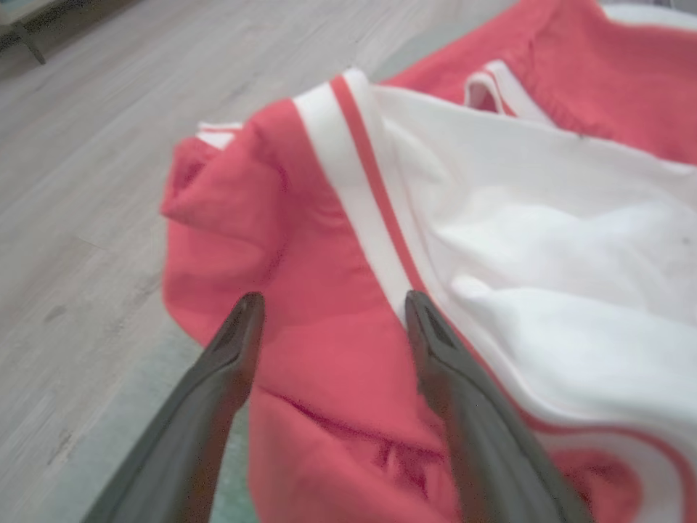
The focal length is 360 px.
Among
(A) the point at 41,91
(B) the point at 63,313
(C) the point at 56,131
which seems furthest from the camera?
(A) the point at 41,91

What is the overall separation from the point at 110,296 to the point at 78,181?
38.2cm

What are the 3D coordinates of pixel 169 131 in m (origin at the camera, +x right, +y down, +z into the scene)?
(-0.457, -0.332, 0.896)

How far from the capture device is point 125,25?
4.442ft

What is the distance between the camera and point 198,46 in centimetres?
117.9

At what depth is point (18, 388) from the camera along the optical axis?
0.520 meters

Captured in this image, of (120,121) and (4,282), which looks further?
(120,121)

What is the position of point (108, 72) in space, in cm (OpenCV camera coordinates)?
(-78.1, -61.8, 112.3)

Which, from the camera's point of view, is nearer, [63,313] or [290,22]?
[63,313]

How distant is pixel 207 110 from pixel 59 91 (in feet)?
1.901

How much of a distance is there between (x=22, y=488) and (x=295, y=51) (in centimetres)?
119.8

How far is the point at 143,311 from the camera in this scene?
23.12 inches

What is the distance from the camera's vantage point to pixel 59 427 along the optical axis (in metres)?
0.481

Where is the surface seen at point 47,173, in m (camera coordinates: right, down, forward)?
(-0.744, -0.218, 0.837)

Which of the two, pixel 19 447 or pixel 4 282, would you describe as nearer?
pixel 19 447

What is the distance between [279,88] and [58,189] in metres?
0.603

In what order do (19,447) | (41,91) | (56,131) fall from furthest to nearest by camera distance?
(41,91) > (56,131) > (19,447)

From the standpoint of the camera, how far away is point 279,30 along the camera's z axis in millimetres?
1197

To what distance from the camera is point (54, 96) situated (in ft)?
3.481

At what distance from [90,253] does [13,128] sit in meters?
0.682

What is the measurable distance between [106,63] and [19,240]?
2.545ft

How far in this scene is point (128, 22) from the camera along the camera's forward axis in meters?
1.369

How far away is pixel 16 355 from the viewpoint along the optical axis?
0.556 metres
